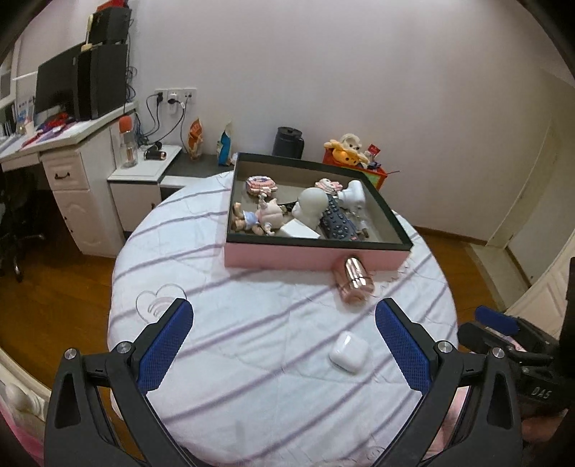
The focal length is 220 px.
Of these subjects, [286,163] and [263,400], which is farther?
[286,163]

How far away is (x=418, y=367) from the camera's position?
0.061m

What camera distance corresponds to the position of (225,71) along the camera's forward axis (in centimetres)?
88.5

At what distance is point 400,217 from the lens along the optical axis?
476mm

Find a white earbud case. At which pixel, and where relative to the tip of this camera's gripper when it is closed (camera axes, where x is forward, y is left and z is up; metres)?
(348, 353), offset (0.082, -0.073, -0.095)

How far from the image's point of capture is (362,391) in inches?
7.51

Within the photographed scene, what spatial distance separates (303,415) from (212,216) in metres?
0.310

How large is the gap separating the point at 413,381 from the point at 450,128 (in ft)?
5.810

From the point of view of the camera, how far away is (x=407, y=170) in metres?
1.363

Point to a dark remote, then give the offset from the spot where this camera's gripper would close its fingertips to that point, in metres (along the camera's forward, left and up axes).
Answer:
(336, 221), offset (0.234, -0.092, 0.059)

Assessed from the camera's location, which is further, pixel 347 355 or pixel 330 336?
pixel 330 336

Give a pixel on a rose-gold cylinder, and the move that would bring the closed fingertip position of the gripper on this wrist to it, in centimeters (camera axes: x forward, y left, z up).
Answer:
(354,278), offset (14.2, -9.4, -2.1)

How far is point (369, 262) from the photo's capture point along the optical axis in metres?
0.318

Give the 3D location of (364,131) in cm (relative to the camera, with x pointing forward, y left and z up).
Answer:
(117.2, -50.3, 63.3)

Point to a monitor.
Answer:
(61, 86)

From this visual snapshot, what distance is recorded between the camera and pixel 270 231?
13.09 inches

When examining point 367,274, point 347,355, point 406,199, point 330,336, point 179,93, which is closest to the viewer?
point 347,355

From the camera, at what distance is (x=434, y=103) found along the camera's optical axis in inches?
39.45

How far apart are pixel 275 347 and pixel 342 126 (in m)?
1.252

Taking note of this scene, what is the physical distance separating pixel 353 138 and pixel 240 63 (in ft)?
2.308

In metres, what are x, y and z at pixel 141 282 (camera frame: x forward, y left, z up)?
(0.234, 0.176, -0.058)
